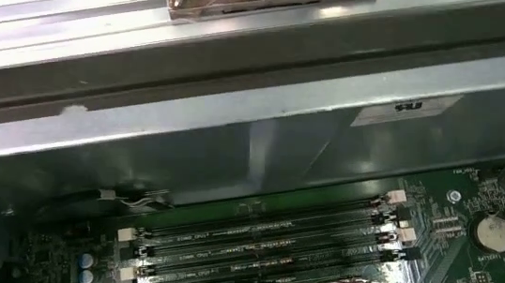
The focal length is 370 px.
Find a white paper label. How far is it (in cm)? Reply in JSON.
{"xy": [386, 114], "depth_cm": 11.8}
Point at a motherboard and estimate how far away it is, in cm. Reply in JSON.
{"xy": [434, 245], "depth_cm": 21.3}
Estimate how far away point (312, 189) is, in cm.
22.2
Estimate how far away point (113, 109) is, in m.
0.075
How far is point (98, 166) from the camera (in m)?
0.142
